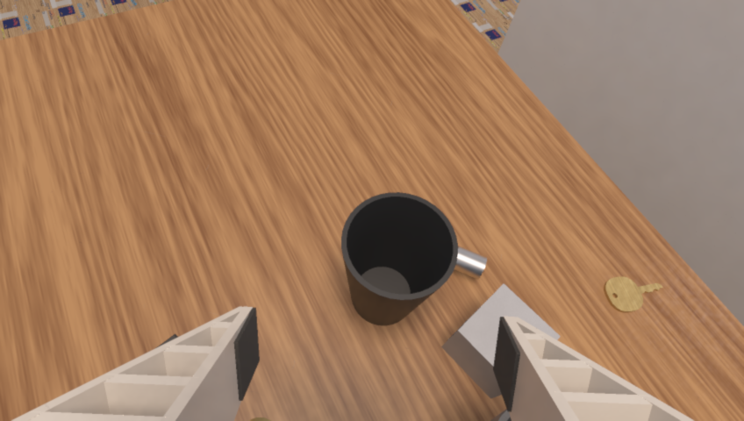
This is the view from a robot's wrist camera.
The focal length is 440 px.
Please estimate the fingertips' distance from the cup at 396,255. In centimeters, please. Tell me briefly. Roughly 20.0cm.
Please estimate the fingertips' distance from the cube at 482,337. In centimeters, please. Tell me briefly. Roughly 17.3cm.
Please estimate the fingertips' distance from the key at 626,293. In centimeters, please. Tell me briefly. Roughly 30.0cm.
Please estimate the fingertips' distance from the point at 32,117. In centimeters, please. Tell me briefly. Roughly 40.6cm.
